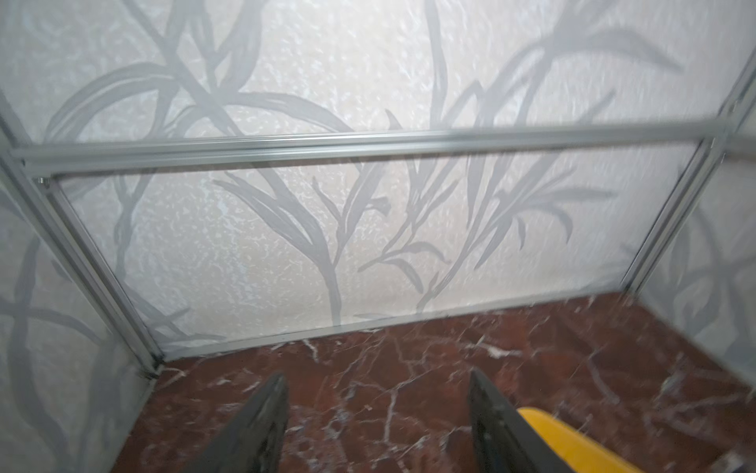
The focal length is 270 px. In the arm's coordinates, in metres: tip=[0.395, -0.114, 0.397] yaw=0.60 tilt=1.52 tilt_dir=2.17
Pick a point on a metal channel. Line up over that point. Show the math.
Metal channel: at (256, 151)
Spot straight below the gripper: below the image
Gap right in the image ≈ -0.176 m
Gap up in the image ≈ 0.342 m
Image right, in the arm's axes = (cos(yaw), sin(yaw)) = (cos(0.60), sin(0.60)) = (0.825, 0.565)
Image up, in the arm's axes = (-sin(yaw), cos(yaw)) = (-0.565, 0.825)
Move = gap right × image right + gap up × image up = -0.176 × (0.825, 0.565) + 0.342 × (-0.565, 0.825) = (-0.338, 0.183) m
Target = tip + move = (0.395, -0.114) + (-0.338, 0.183) = (0.057, 0.069) m
Length of the move = √((-0.338)² + 0.183²) = 0.384 m
Already lined up (within 0.02 m)? 0.384 ≥ 0.02, so no
